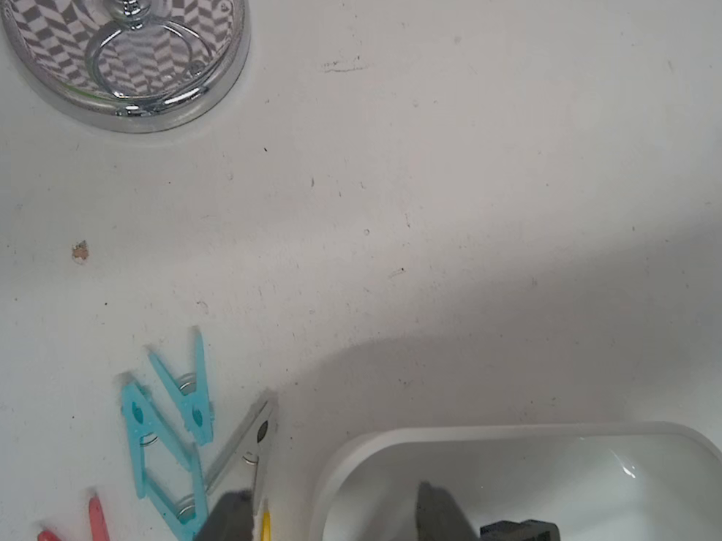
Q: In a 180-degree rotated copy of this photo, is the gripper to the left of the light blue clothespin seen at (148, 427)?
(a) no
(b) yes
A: b
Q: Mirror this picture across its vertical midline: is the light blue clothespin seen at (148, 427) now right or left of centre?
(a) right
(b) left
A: a
